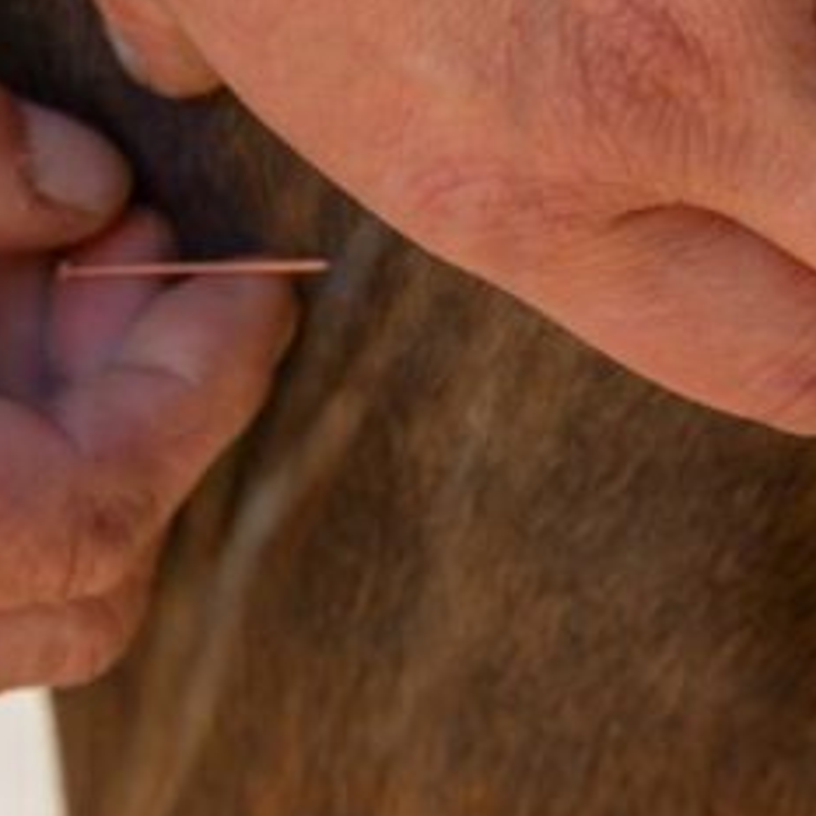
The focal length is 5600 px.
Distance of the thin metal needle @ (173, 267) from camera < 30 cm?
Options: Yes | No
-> No
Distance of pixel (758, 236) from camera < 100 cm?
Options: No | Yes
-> Yes
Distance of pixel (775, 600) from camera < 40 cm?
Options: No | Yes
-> No
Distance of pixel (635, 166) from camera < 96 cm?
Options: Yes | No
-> Yes
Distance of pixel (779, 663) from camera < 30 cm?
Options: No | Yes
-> No
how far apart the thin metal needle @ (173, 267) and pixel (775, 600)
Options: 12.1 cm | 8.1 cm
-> 8.1 cm
